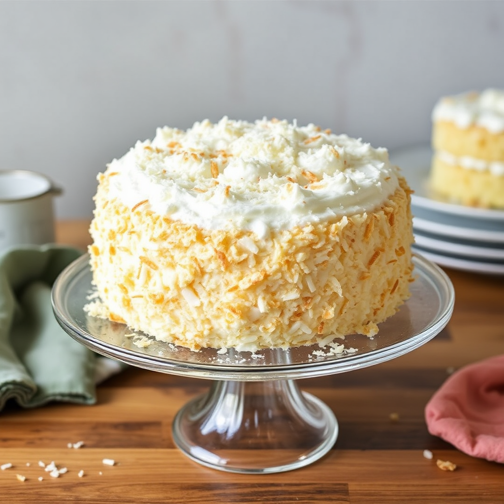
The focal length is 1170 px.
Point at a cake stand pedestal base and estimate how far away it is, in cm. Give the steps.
Position in the image: (254, 427)
Edges: (173, 427), (336, 426)
Size in pixels = sqrt((336 - 173)^2 + (427 - 426)^2) = 163 px
Physical size ≈ 11.9 cm
Depth = focal length * physical size / size in pixels = 1170 * 11.9 / 163 = 85.4 cm
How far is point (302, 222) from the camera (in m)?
0.744
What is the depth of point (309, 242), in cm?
74.1
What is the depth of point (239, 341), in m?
0.760
